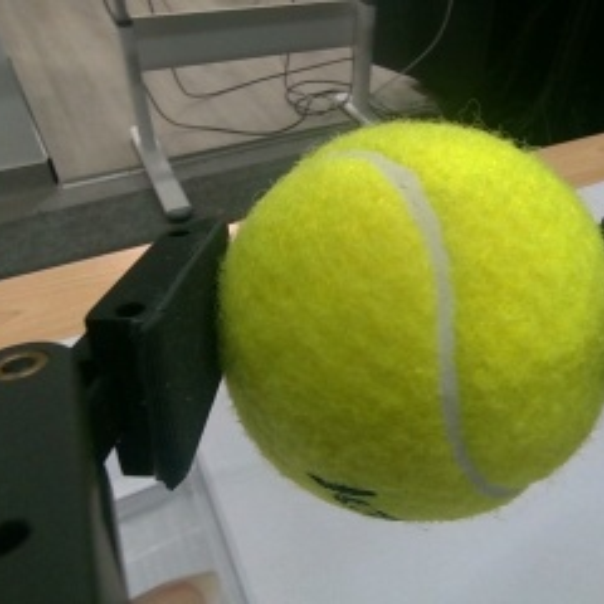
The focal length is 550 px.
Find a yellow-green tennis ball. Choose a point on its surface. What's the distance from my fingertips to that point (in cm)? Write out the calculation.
Where the fingertips would meet: at (401, 278), depth ≈ 10.8 cm
Yellow-green tennis ball: at (419, 285), depth ≈ 7.5 cm
Forward = object depth - fingertip depth = 7.5 - 10.8 = -3.3 cm
Right of the fingertips ≈ 0.1 cm
Down from the fingertips ≈ 0.2 cm
Distance = √(forward² + right² + down²) = √((-3.3)² + 0.1² + 0.2²) = 3.3 cm
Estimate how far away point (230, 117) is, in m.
2.073
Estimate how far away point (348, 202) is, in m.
0.079
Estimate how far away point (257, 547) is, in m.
0.248
